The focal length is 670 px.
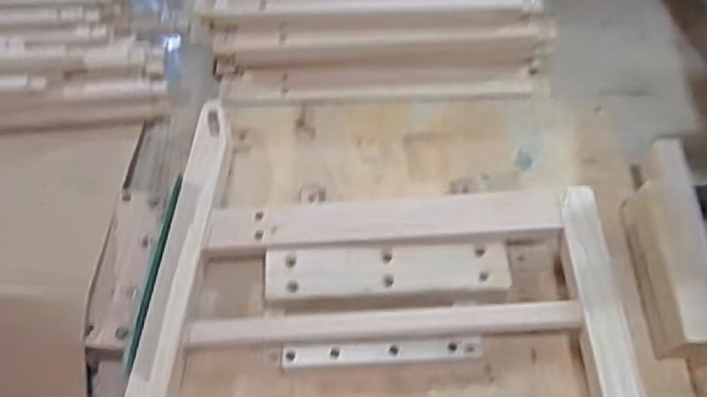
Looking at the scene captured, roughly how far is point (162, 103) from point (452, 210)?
36.8 cm

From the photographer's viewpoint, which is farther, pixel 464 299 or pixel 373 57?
pixel 373 57

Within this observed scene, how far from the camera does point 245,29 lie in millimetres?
827

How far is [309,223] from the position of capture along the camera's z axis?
2.383 ft

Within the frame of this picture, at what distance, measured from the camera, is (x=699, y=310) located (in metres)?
0.66

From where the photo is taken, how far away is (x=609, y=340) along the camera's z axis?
0.64m

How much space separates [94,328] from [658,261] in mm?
570

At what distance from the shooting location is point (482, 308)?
2.256 feet

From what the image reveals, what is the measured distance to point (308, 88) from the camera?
86.9 centimetres

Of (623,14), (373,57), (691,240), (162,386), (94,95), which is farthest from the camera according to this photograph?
(623,14)

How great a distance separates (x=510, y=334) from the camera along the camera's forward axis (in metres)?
0.71

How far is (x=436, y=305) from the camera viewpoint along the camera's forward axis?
27.20 inches

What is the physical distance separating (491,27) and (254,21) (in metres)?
0.30

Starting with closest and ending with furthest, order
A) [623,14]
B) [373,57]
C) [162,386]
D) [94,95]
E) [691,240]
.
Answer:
[162,386]
[691,240]
[94,95]
[373,57]
[623,14]

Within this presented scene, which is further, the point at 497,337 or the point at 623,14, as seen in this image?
the point at 623,14

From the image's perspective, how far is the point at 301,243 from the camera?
70.9 cm

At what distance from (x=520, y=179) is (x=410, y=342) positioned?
0.25 m

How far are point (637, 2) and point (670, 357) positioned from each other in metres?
0.55

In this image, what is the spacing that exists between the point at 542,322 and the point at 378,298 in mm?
169

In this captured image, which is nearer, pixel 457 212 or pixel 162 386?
pixel 162 386

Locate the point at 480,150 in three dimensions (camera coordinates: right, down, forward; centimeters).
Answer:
(15.7, -5.9, 82.7)

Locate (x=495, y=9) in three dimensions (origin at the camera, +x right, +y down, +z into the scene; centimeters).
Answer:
(17.6, -23.4, 82.8)

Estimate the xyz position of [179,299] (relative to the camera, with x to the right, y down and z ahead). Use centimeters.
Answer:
(-17.6, 10.2, 67.6)
